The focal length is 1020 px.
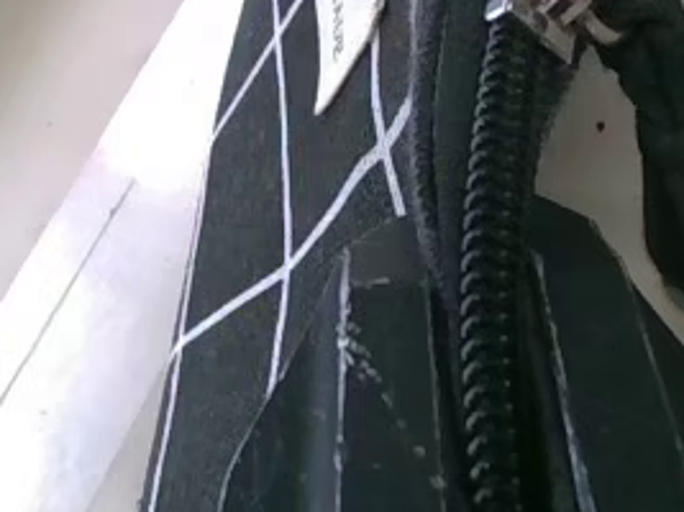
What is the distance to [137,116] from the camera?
21.8 centimetres

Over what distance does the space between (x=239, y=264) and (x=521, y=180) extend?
0.085 m

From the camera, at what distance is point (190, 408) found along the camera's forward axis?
155 millimetres

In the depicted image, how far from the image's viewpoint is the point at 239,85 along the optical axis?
0.602 feet

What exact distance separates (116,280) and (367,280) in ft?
0.426

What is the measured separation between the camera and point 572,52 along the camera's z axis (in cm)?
6.7

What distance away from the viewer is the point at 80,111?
0.231 metres

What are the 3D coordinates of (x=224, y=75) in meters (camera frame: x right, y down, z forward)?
(-0.023, -0.036, 0.201)

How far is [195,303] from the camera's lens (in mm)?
171

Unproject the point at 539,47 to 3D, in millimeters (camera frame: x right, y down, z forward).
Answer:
(14, -14, 69)

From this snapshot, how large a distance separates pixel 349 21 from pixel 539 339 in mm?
67

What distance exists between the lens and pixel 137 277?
0.190 meters

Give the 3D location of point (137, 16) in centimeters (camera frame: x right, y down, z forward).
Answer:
(-4.9, -5.7, 24.0)

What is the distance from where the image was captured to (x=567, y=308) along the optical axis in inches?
2.70

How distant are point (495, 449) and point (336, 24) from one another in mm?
78

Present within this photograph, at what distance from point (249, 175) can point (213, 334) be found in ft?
0.083

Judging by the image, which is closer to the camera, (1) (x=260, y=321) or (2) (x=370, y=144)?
(2) (x=370, y=144)

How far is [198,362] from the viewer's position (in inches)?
6.28

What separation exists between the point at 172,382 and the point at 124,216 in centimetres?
4.8
